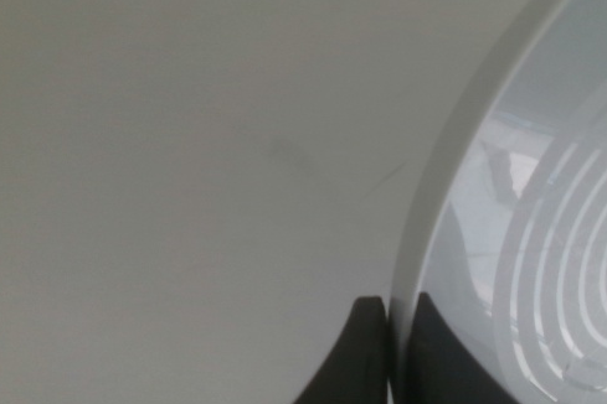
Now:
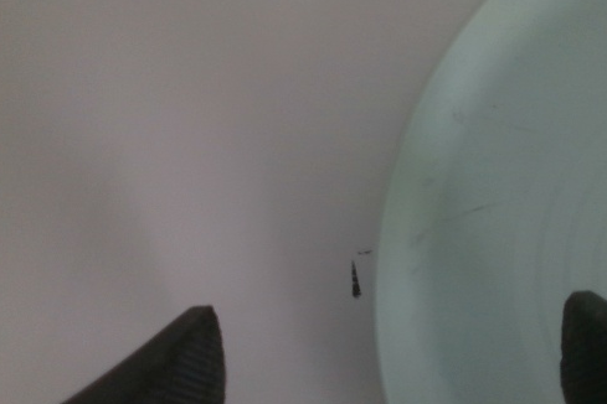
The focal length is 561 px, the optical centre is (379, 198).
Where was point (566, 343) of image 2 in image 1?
on the gripper
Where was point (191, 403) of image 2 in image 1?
on the gripper
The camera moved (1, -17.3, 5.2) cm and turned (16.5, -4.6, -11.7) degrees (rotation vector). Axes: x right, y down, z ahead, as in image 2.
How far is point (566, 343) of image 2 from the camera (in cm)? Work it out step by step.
Same point in image 1: it moves with the camera, so can't triangulate
Depth ≈ 11.8 cm
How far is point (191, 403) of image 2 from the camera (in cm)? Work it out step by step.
Same point in image 1: it moves with the camera, so can't triangulate
Depth ≈ 10.1 cm
